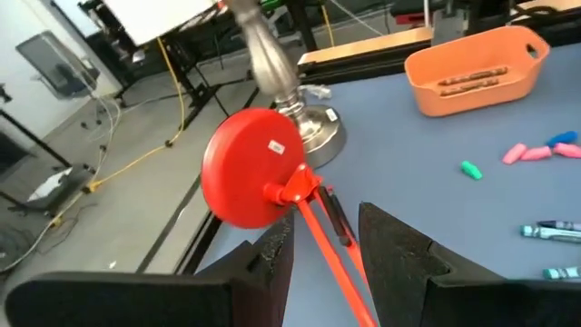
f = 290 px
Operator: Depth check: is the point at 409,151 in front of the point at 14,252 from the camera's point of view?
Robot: yes
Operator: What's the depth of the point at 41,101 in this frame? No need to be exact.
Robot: approx. 3.6 m
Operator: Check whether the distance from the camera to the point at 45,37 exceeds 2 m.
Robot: yes
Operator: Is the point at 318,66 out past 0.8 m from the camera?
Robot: no
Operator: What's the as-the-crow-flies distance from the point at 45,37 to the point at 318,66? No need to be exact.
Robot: approx. 4.1 m
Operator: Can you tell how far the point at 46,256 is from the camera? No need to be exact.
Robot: approx. 2.1 m
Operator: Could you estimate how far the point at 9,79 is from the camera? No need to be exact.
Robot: approx. 3.4 m
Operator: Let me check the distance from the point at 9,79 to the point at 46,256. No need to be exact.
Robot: approx. 2.6 m
